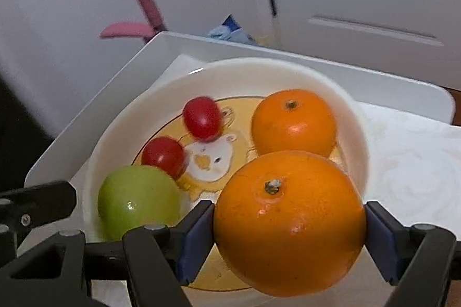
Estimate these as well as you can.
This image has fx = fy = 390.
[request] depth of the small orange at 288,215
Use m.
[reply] 0.115
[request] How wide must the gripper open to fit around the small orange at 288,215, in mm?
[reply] 50
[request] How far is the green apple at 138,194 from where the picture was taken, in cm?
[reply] 21.0
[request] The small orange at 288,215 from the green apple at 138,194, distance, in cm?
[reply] 12.8
